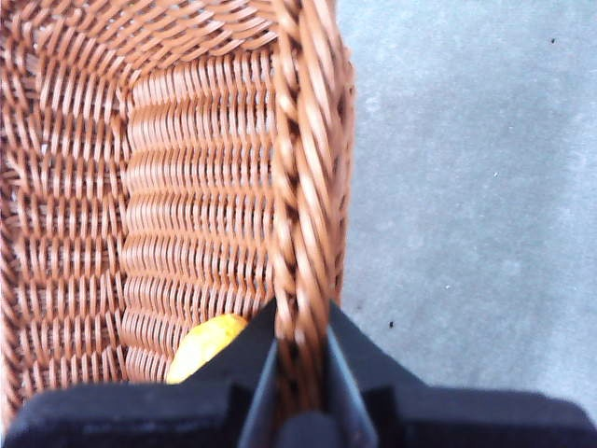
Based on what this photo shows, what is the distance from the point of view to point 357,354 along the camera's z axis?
9.2cm

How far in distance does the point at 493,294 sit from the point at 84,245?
9.71 inches

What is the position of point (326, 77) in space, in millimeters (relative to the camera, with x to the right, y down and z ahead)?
(5, -35, 101)

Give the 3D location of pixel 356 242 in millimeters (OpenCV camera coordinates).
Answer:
(37, 14, 308)

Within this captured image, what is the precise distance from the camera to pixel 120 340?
0.239 metres

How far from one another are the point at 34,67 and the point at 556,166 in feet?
1.032

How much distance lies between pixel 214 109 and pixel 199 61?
27mm

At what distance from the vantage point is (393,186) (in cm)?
31.3

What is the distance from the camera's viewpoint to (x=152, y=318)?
0.724 feet

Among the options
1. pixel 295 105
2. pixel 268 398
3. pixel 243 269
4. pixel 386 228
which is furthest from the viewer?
pixel 386 228

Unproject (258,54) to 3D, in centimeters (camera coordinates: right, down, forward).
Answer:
(-2.1, -7.5, 18.8)

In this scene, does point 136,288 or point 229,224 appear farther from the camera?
point 136,288

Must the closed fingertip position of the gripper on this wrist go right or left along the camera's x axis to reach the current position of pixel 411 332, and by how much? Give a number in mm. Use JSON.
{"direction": "right", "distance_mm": 69}

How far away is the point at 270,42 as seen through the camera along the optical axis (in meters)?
0.184

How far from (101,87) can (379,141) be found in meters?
0.196

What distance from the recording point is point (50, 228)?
0.222 metres

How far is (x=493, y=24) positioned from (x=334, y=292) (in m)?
0.308

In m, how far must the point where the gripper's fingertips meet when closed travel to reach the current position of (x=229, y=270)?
0.068

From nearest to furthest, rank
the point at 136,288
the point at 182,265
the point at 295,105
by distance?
1. the point at 295,105
2. the point at 182,265
3. the point at 136,288

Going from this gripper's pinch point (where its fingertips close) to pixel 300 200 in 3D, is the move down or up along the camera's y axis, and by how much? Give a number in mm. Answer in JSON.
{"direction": "up", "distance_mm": 31}

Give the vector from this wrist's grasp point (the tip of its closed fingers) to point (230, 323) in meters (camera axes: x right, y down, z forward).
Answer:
(-0.031, 0.016, 0.041)

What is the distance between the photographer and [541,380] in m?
0.245

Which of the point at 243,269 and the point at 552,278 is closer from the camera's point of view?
the point at 243,269

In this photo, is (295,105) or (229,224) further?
(229,224)

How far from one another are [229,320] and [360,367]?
10.1 centimetres

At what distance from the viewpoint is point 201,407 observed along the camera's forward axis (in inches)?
2.14

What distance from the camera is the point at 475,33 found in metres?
0.333
